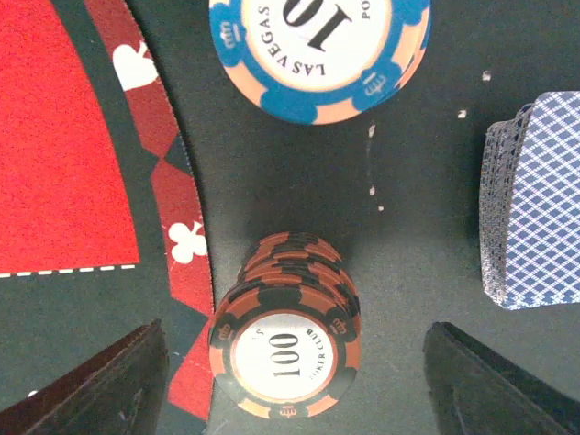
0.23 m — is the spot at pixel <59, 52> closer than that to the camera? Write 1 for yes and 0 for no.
1
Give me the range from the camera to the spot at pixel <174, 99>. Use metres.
0.116 m
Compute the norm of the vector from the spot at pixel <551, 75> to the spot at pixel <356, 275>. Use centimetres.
9.2 cm
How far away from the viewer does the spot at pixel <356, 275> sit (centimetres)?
13.1 cm
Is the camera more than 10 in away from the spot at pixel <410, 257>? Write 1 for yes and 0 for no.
0
